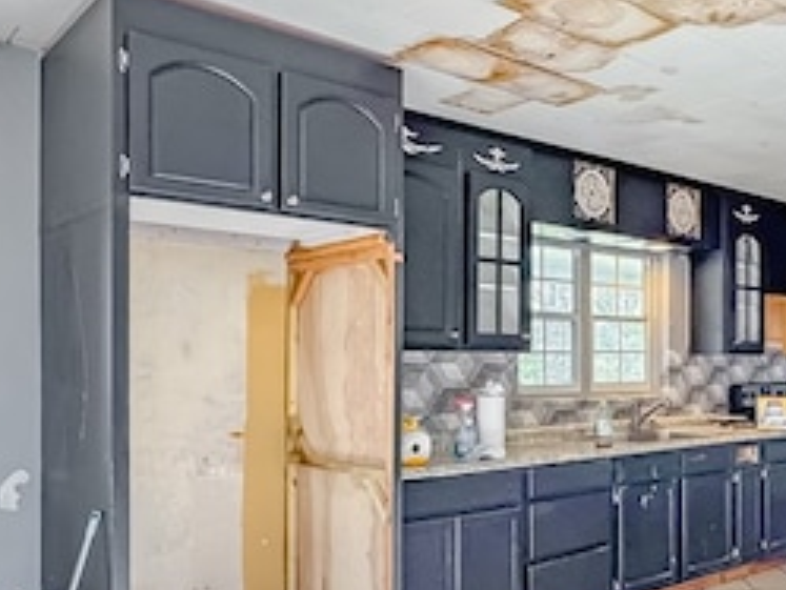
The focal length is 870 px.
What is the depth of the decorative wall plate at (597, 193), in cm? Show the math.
Endpoints: (595, 163), (595, 225)
Real size ~ 35.1 cm
Size in pixels = 225 - 163 = 62 px
Distance = focal length * real size / size in pixels = 870 * 35.1 / 62 = 492.5 cm
